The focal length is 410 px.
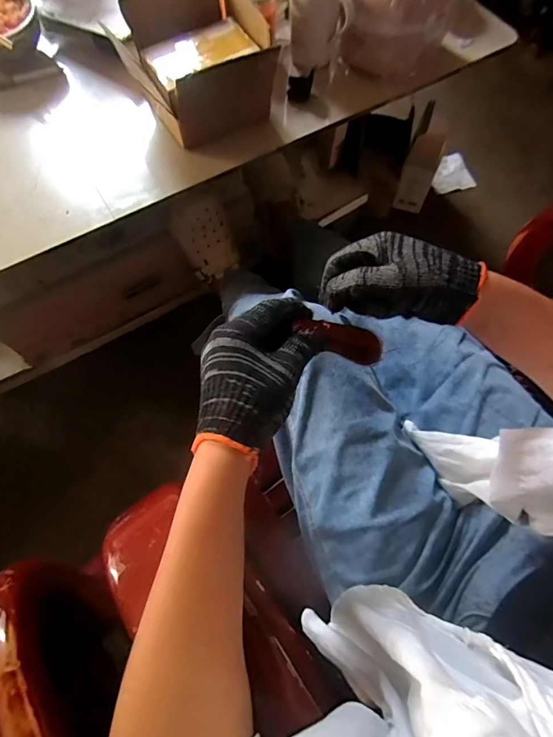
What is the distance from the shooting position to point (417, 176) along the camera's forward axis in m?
1.011

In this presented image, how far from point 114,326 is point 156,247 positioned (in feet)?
0.673

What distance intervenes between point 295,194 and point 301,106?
8.89 inches

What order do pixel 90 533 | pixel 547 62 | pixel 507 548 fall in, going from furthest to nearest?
pixel 547 62 → pixel 90 533 → pixel 507 548

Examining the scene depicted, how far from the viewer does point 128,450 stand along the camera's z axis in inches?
34.90

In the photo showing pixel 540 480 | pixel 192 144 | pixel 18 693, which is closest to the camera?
pixel 18 693

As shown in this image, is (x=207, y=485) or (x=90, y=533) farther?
(x=90, y=533)

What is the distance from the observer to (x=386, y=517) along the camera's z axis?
16.98 inches

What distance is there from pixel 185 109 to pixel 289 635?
66.9cm

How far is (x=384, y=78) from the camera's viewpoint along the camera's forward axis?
2.172ft

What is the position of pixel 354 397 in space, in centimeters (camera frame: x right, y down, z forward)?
(8.6, 3.4, 45.7)

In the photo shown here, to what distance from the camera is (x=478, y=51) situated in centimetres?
73.8

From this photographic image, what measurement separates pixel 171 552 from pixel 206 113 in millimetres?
562

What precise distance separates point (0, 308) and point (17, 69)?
372 mm

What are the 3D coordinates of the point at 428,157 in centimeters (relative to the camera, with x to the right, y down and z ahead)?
(36.3, -50.1, 99.8)

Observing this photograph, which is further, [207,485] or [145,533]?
[145,533]

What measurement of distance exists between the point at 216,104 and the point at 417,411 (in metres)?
0.491

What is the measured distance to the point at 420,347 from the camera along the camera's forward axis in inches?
21.72

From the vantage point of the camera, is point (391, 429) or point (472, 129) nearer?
point (391, 429)

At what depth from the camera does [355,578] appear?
432 millimetres

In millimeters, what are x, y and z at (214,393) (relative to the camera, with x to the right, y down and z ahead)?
(-42, 18, 280)

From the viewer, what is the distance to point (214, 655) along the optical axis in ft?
0.753

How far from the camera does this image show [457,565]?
418mm
